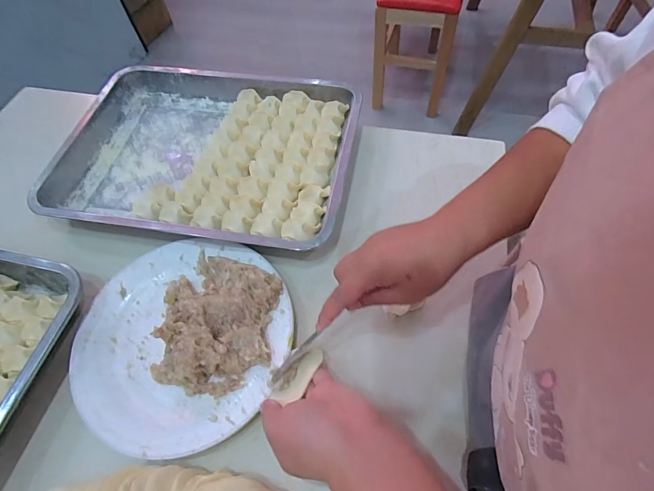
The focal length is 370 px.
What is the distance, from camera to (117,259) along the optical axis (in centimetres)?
46.2

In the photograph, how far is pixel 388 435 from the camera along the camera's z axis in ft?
0.81

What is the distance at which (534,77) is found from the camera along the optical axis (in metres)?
1.62

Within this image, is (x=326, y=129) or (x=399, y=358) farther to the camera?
(x=326, y=129)

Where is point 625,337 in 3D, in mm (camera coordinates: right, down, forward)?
(98, 30, 122)

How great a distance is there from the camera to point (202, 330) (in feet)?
1.21

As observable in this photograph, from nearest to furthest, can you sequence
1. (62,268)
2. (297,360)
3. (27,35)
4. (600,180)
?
(600,180) → (297,360) → (62,268) → (27,35)

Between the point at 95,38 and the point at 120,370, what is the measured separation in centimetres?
181.7

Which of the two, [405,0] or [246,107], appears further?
[405,0]

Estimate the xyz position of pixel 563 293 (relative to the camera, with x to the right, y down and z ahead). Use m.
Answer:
(0.101, 0.021, 0.159)

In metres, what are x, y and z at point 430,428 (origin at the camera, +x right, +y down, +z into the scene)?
(0.096, 0.171, 0.347)

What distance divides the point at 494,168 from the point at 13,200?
686 mm

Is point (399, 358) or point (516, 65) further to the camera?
point (516, 65)

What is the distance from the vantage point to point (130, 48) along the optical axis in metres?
1.77

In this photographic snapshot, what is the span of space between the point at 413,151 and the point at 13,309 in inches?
20.41

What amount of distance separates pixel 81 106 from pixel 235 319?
52.8 centimetres

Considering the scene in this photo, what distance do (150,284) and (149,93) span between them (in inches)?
13.95

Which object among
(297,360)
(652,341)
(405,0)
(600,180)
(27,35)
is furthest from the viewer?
(27,35)

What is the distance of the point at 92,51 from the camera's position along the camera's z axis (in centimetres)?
166.4

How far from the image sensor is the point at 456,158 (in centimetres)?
50.4

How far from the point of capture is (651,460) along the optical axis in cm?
10.6

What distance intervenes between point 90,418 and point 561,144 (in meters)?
0.48

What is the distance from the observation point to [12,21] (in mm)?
1441
